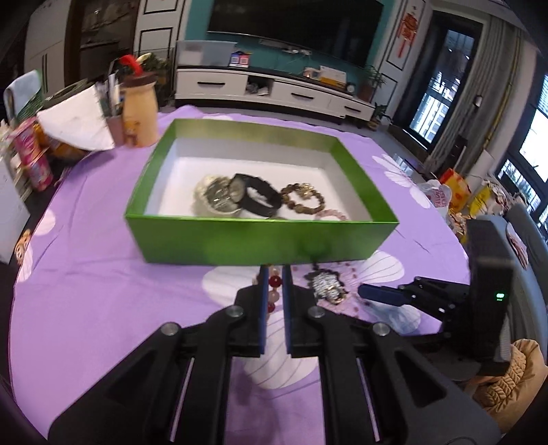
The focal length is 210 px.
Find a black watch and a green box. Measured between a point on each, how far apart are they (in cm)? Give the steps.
Black watch: at (238, 184), depth ≈ 23.7 cm
Green box: at (172, 240), depth ≈ 16.6 cm
Offset in the image plane ≈ 7.5 cm
Depth offset = 23.7 − 16.6 = 7.1 cm
Total distance = √(offset in the image plane² + depth offset²) = √(7.5² + 7.1²) = 10.3 cm
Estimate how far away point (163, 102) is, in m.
1.48
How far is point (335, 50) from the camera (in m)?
1.59
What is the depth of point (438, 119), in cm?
191.2
